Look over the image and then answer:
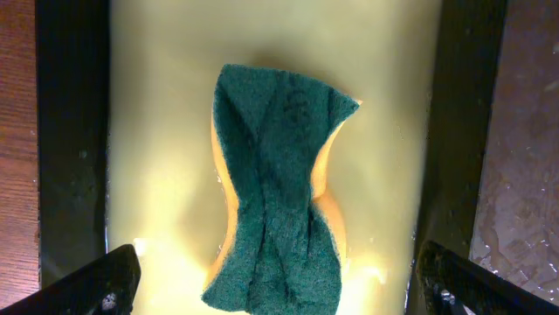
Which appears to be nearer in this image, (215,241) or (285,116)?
(285,116)

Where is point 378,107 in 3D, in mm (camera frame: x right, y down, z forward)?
(53, -27, 151)

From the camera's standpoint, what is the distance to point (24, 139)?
0.163 m

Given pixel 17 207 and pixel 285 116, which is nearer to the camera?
pixel 285 116

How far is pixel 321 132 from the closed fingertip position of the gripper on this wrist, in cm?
5.9

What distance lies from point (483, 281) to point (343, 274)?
10.0cm

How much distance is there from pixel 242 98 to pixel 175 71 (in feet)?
0.174

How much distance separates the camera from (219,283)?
12.8 cm

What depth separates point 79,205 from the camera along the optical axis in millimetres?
151

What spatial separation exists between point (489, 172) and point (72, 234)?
8.98 inches

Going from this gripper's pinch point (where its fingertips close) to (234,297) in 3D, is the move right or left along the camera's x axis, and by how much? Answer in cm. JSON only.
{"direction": "left", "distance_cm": 2.0}

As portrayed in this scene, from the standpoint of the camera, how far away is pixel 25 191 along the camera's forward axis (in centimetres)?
16.6

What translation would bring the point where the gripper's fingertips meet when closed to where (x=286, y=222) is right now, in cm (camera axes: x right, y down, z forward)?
(0.4, -0.5, 3.1)

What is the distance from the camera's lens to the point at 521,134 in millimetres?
151

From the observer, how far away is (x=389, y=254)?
0.519ft

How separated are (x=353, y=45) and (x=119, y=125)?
0.135m

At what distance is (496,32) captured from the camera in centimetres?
14.1

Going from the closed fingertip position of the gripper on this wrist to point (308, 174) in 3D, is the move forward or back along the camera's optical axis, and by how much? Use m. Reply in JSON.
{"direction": "forward", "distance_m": 0.032}

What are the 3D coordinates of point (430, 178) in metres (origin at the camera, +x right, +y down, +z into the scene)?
(0.080, 0.011, 0.150)

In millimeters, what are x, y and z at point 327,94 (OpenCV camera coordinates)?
(22, -29, 129)

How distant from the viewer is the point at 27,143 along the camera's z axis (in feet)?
0.535

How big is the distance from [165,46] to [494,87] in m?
0.176

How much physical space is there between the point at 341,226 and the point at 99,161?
136 millimetres

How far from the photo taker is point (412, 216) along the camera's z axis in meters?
0.156
